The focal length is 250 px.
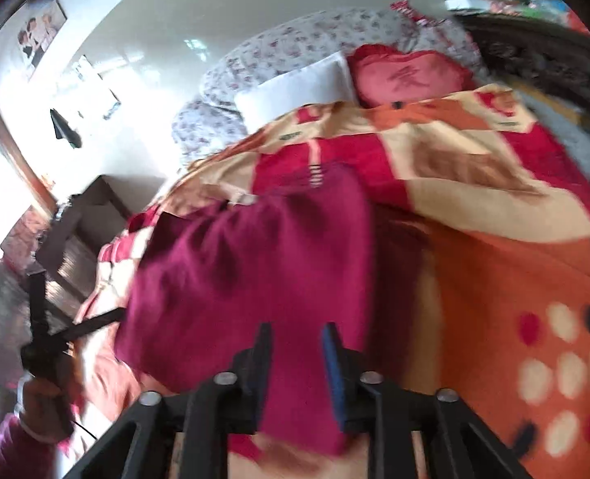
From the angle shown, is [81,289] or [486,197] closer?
[486,197]

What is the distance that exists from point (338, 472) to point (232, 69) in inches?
43.93

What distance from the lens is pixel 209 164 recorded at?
0.540 metres

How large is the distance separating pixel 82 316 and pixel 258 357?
0.622 meters

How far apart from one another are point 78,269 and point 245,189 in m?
2.417

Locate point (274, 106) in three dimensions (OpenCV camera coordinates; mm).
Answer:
(-66, -441, 743)

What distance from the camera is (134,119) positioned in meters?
1.197

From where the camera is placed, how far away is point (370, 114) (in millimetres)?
508

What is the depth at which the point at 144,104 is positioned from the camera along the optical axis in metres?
1.134

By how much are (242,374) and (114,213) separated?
2171mm

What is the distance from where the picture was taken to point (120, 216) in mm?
1689

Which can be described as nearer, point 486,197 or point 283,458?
point 283,458

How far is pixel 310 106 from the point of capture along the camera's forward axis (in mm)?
557

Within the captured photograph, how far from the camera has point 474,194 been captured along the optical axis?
9.17 inches

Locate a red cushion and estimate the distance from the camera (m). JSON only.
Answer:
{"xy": [409, 77], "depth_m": 0.601}

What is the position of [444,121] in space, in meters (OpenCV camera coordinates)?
(0.278, -0.231, 0.376)

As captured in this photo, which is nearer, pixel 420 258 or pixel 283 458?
pixel 283 458

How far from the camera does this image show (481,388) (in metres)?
0.128
